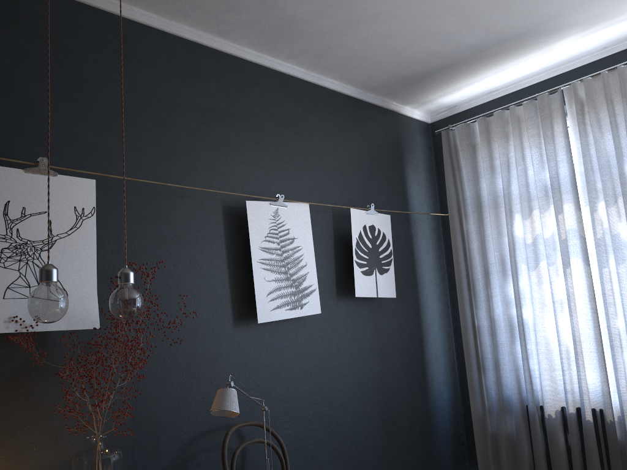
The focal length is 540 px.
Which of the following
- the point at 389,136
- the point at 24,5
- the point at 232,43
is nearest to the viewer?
the point at 24,5

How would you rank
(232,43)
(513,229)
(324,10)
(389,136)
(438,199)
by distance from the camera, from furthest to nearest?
(438,199)
(389,136)
(513,229)
(232,43)
(324,10)

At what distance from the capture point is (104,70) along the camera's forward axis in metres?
2.58

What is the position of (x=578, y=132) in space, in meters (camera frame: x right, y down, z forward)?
(1.66, -0.70, 3.40)

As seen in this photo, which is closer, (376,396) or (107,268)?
(107,268)

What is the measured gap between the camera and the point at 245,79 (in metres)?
3.18

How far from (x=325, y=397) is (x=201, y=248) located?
3.86ft

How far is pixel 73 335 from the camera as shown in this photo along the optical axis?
229 centimetres

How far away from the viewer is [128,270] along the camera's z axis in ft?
5.98

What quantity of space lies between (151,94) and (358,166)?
1.54 meters

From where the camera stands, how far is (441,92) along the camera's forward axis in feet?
13.2

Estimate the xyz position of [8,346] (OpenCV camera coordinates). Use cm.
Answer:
(-119, 40, 212)

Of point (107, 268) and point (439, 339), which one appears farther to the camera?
point (439, 339)

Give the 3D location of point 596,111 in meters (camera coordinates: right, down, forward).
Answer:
(1.74, -0.82, 3.35)

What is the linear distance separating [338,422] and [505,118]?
236cm

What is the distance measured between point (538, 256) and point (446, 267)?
82 centimetres

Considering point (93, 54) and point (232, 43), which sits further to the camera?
point (232, 43)

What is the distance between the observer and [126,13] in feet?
8.82

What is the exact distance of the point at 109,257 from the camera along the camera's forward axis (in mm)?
2452

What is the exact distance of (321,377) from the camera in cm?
321

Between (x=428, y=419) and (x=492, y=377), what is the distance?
54cm

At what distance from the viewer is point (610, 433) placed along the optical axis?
3201 mm

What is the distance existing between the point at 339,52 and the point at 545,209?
5.51 ft
